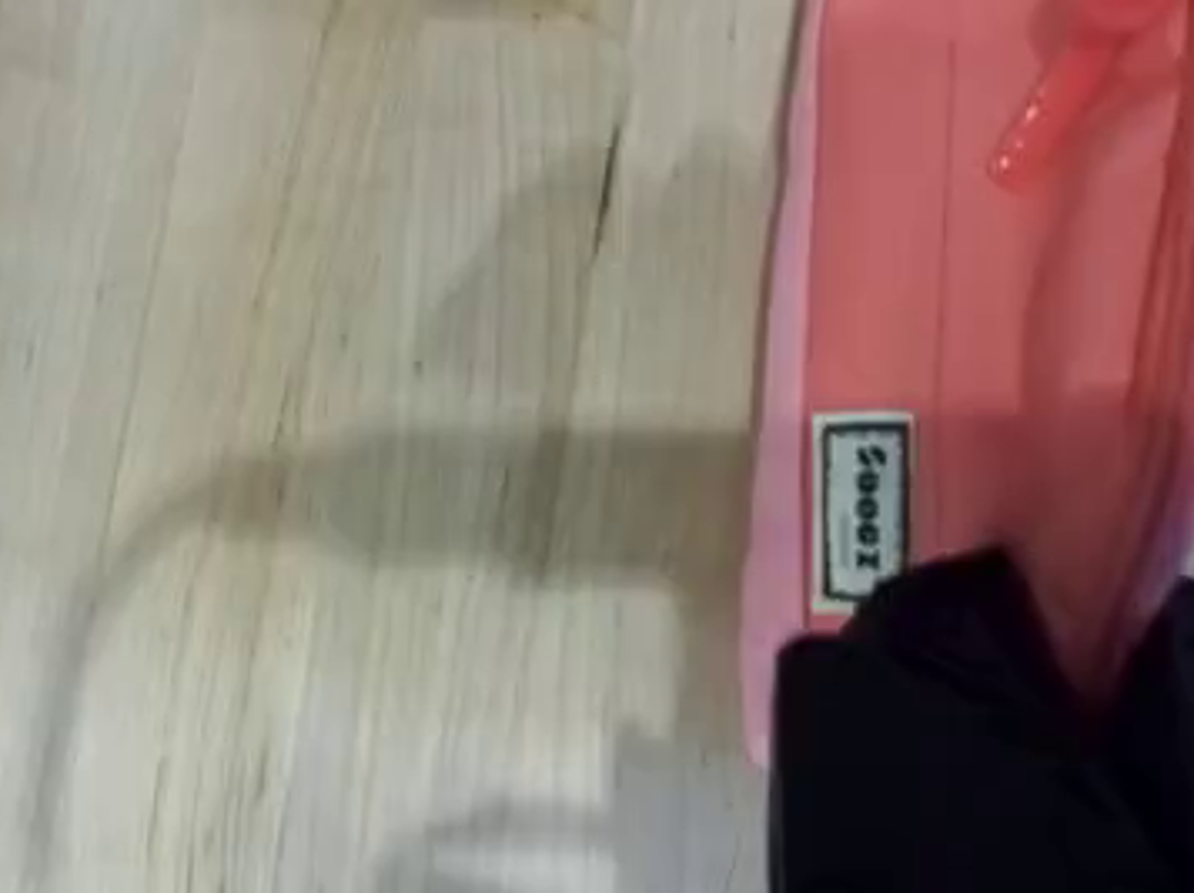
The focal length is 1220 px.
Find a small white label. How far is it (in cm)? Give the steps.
Position in the image: (861, 443)
Opposite edges: (814, 513), (908, 513)
Size in the image = 908 - 814 = 94 px
Real size: about 1.7 cm
Distance = focal length * real size / size in the image = 1220 * 1.7 / 94 = 22.1 cm
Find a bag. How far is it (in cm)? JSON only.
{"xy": [1068, 58], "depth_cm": 21.2}
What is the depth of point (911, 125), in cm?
22.4
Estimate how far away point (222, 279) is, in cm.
26.1
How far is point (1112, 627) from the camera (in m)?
0.18
